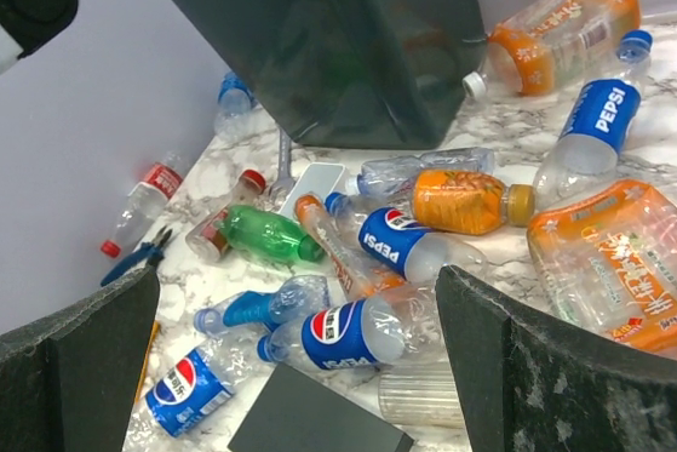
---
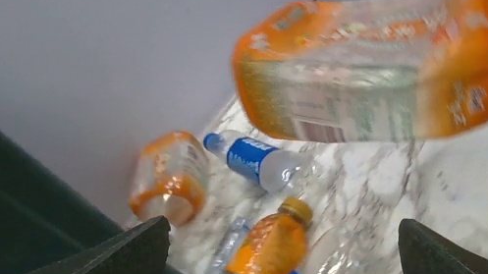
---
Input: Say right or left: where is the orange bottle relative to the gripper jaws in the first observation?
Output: right
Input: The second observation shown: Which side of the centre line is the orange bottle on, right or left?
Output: left
